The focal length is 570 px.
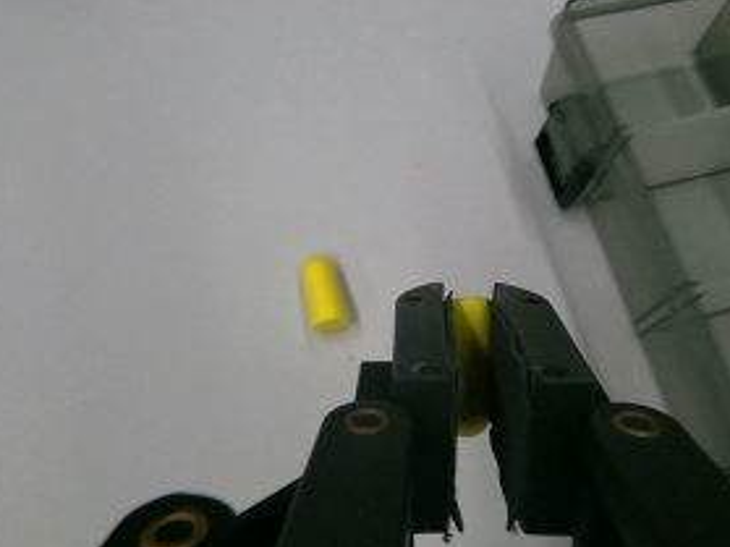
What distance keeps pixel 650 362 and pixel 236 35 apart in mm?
196

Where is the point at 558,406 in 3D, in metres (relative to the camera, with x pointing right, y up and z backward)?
(0.024, -0.017, -0.068)

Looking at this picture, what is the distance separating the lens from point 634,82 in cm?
20.9

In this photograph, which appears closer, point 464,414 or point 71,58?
point 464,414

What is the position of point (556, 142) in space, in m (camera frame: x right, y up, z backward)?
(0.061, 0.042, -0.179)

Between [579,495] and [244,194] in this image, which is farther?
[244,194]

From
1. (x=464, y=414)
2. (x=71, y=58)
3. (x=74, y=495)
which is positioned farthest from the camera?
(x=71, y=58)

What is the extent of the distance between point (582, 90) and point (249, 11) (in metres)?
0.140

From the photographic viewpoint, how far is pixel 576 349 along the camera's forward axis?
0.248 feet

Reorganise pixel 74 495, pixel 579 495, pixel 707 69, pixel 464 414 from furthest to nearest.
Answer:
pixel 707 69, pixel 74 495, pixel 464 414, pixel 579 495

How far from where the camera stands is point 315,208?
202 mm

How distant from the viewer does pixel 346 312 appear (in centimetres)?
17.8

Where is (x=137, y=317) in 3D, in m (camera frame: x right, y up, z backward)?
(-0.074, -0.015, -0.193)

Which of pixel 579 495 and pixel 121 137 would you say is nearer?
pixel 579 495

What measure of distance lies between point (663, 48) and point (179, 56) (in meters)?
0.183

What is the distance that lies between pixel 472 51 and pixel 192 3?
116 millimetres

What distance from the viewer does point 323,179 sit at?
0.206m

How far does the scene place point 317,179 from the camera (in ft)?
0.678

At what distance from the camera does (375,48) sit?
0.740 feet

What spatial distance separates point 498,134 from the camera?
208 millimetres

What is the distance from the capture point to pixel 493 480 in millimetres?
166

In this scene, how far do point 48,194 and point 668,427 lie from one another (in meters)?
0.215

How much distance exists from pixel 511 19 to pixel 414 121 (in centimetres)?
6.2
